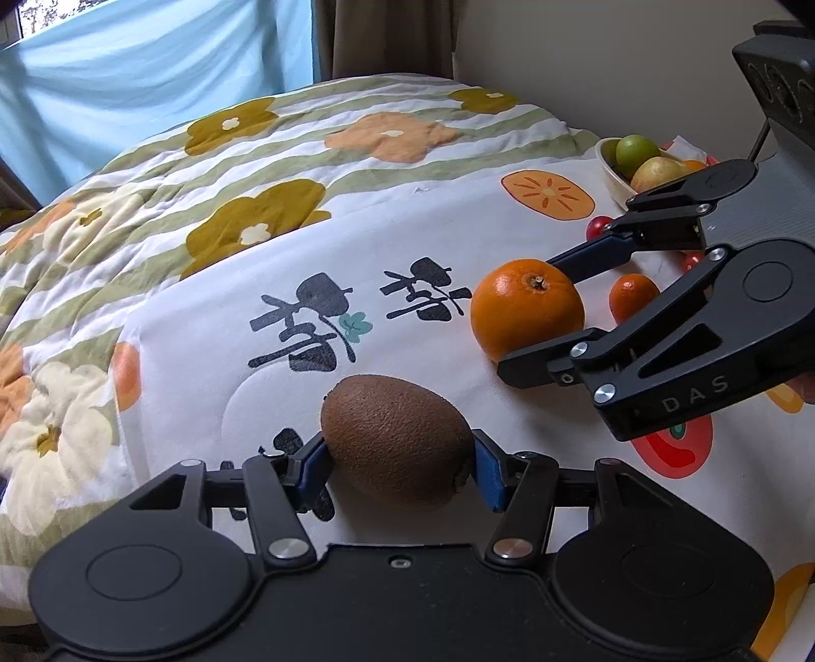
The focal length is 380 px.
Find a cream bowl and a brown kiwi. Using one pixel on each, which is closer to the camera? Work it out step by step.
Cream bowl: pixel (609, 171), depth: about 26.3 cm
Brown kiwi: pixel (398, 438), depth: about 12.4 cm
Compare the depths: 12.4 < 26.3
Closer to the camera: brown kiwi
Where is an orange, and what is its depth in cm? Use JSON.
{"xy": [527, 308], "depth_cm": 16.3}
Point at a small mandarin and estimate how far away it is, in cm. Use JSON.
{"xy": [634, 298], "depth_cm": 18.9}
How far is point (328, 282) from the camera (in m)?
0.23
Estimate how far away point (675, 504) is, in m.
0.07
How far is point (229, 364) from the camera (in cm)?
19.1
